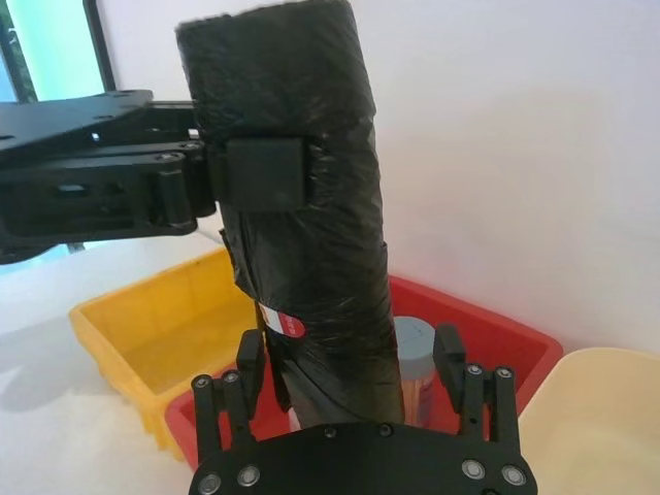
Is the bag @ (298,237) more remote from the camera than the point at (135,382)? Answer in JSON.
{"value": false}
